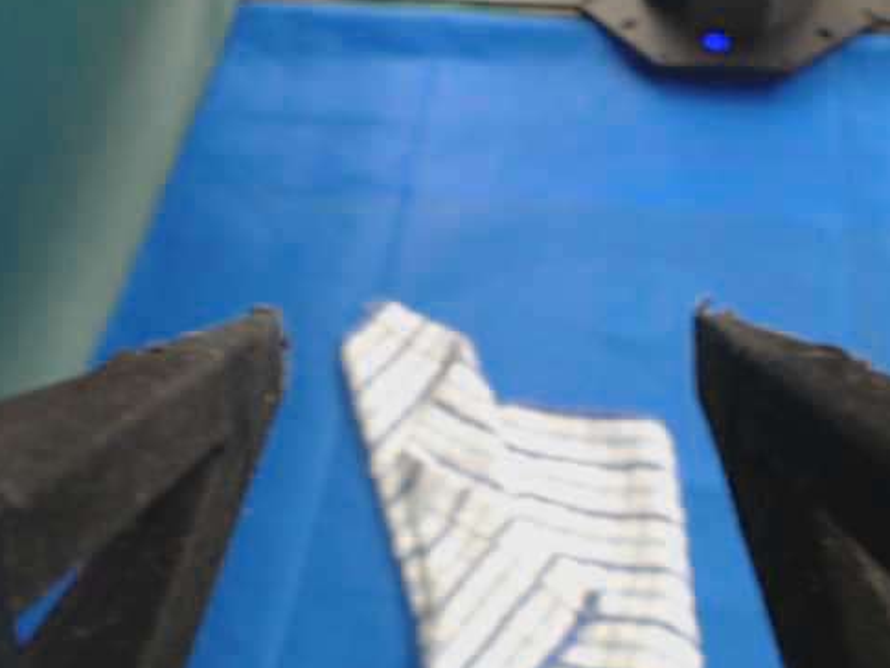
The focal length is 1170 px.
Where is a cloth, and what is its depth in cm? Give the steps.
Position in the image: (536, 521)
Opposite edges: (387, 520), (674, 476)
Span in the image = √((674 - 387)² + (520 - 476)²) = 290 px
True span ≈ 14.6 cm
Depth = focal length × true span / span in the image = 1170 × 14.6 / 290 = 58.9 cm
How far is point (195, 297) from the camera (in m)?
0.69
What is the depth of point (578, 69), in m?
0.80
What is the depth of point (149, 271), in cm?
70.4
